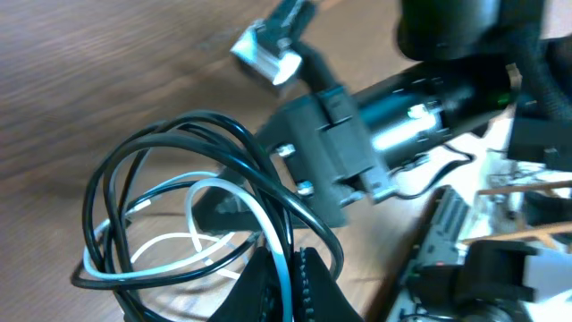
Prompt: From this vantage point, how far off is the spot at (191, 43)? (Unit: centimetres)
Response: about 40.3 centimetres

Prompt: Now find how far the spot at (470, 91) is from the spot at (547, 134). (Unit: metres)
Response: about 0.043 metres

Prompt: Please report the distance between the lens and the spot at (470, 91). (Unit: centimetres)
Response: about 16.4 centimetres

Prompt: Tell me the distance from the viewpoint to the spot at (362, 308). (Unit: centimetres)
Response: about 38.3 centimetres

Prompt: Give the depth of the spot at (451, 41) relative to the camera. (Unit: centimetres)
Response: about 15.2 centimetres

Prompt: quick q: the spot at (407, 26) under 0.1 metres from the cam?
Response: no

